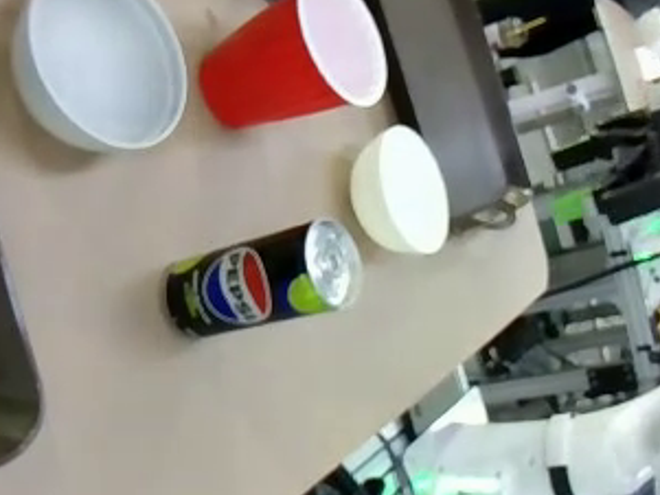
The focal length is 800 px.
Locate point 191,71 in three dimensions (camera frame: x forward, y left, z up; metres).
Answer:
(0.568, 0.100, 0.130)

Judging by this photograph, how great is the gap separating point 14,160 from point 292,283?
17.3cm

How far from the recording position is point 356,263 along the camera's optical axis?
1.495ft

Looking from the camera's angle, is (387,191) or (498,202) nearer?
(387,191)

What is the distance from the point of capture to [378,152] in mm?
690

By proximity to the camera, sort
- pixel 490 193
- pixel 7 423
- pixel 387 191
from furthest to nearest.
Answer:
1. pixel 490 193
2. pixel 387 191
3. pixel 7 423

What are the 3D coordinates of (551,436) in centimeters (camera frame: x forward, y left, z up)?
(99.5, -29.2, -24.5)

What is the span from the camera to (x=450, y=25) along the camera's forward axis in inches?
37.07

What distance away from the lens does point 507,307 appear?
936 millimetres

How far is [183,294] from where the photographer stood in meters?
0.48

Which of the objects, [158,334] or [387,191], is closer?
[158,334]

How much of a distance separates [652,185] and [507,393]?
8.276 ft

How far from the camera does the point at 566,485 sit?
0.97m

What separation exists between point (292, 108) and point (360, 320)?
8.62 inches

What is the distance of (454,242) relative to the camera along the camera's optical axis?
33.73 inches

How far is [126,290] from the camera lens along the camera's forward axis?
18.96 inches

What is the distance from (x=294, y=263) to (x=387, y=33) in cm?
43.9

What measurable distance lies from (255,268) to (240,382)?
13.4 cm

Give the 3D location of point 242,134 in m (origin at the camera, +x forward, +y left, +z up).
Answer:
(0.601, 0.066, 0.087)

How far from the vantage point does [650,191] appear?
1.966 feet

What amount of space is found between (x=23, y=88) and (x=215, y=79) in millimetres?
169

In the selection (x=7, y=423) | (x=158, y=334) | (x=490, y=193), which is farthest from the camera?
(x=490, y=193)

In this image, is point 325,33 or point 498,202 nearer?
point 325,33
